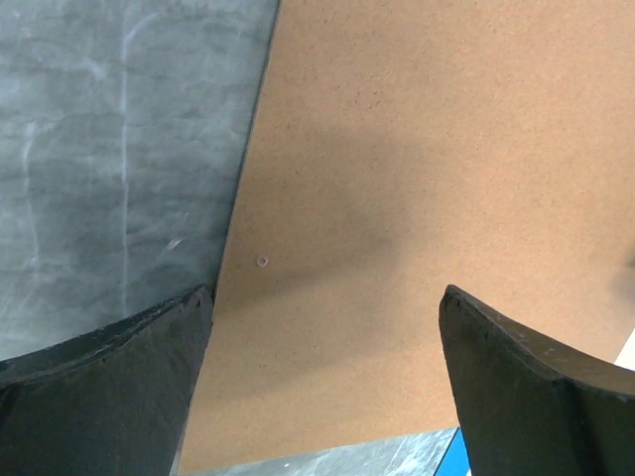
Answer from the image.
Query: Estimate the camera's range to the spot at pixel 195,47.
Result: 118 millimetres
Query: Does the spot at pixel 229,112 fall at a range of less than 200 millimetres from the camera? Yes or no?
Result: yes
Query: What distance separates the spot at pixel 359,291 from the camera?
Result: 180 millimetres
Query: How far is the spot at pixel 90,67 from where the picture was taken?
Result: 110 millimetres
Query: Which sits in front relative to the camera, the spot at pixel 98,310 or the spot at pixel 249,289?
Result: the spot at pixel 98,310
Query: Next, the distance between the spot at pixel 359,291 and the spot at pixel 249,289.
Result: 48 millimetres
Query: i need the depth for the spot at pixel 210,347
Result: 161 millimetres
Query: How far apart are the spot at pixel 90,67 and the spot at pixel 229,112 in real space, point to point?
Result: 37 millimetres
